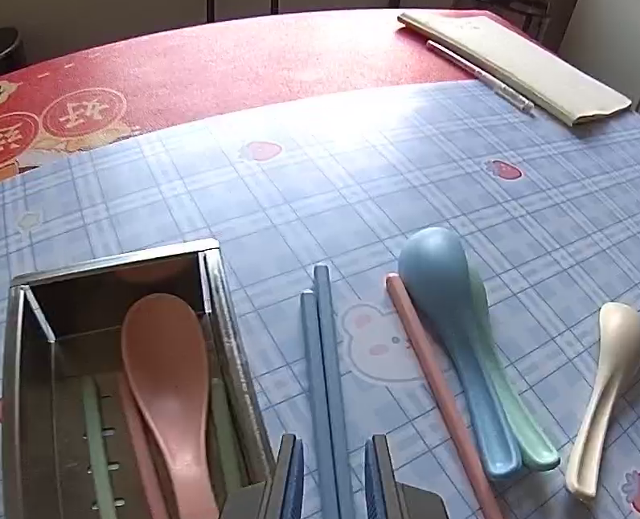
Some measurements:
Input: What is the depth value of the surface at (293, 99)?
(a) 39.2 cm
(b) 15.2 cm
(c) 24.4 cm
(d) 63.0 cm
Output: a
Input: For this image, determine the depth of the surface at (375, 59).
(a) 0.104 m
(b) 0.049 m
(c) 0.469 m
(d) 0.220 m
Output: c
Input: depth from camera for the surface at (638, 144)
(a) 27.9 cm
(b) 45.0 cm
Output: b
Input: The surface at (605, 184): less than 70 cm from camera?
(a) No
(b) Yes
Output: b
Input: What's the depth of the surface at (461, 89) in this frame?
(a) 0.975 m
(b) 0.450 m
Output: b
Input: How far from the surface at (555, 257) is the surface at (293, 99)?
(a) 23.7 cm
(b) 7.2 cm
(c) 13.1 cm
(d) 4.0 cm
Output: a
